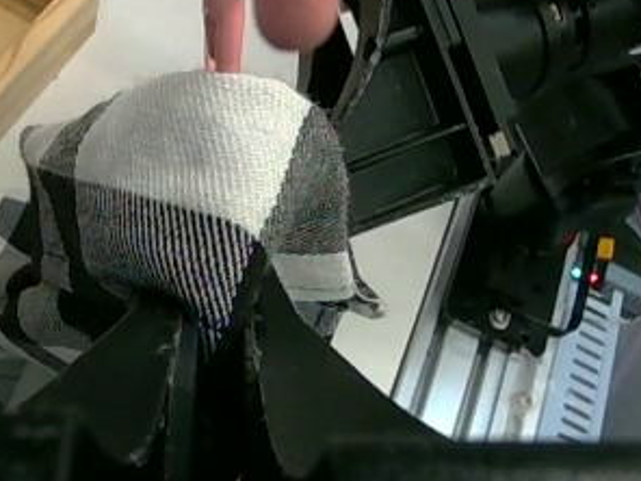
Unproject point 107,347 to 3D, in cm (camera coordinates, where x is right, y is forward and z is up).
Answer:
(-2.5, 9.7, -1.2)

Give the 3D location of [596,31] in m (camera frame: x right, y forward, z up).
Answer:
(0.113, 0.359, 0.087)

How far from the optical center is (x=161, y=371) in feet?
0.294

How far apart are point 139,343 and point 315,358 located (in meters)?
0.020

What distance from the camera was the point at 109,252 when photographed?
4.52 inches

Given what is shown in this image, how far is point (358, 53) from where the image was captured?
0.314m

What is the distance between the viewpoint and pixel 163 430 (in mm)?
74

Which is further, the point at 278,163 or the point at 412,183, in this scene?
the point at 412,183

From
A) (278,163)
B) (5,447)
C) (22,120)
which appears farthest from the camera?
(22,120)

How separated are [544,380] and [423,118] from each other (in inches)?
11.80

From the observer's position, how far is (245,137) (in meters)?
0.111

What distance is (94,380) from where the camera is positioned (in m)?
0.087

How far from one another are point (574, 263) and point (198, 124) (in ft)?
1.759

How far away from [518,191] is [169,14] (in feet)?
0.922

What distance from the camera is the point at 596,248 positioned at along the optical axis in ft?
2.065

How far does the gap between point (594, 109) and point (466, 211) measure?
0.140 m

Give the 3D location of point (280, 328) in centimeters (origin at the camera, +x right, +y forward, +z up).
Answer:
(-0.5, 10.5, -1.1)

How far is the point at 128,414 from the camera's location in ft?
0.254

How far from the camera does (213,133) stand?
4.35 inches

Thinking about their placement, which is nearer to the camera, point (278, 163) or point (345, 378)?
point (345, 378)

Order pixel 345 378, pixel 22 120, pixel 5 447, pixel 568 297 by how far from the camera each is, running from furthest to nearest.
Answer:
1. pixel 568 297
2. pixel 22 120
3. pixel 345 378
4. pixel 5 447

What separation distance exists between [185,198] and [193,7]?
553mm

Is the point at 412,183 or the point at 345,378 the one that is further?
the point at 412,183
